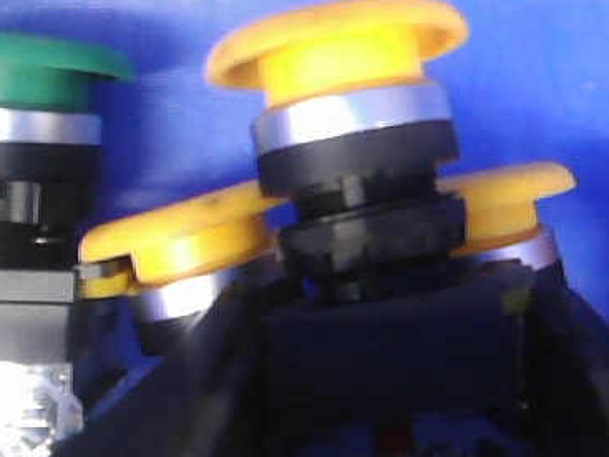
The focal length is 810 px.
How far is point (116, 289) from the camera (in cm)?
13.9
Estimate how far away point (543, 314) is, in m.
0.11
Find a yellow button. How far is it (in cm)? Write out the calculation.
Position in the image: (369, 42)
Edges: (205, 70), (467, 25)
Apparent span = sqrt((467 - 205)^2 + (70 - 25)^2) = 266 px
Real span: about 4.0 cm
Depth = focal length * real span / apparent span = 810 * 4.0 / 266 = 12.2 cm
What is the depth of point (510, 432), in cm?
10.8
